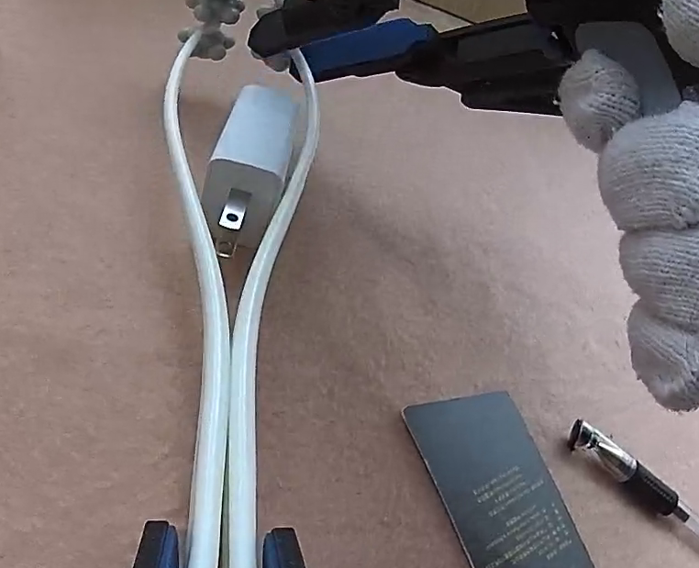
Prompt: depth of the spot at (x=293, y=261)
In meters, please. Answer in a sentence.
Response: Along the camera's viewing axis, the spot at (x=293, y=261) is 0.206 meters out.

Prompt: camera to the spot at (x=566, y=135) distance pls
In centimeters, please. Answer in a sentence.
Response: The spot at (x=566, y=135) sits 38.5 centimeters from the camera.

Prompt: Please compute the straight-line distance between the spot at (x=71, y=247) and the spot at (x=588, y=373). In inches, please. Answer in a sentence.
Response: From the spot at (x=71, y=247) to the spot at (x=588, y=373) it is 8.5 inches.

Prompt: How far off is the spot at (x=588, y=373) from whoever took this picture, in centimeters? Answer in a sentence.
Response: The estimated depth of the spot at (x=588, y=373) from the camera is 23.7 centimeters.

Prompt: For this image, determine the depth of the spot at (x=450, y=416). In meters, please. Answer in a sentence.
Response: The spot at (x=450, y=416) appears at a camera distance of 0.190 meters.

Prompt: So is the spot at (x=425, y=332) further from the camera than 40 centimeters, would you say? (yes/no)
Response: No

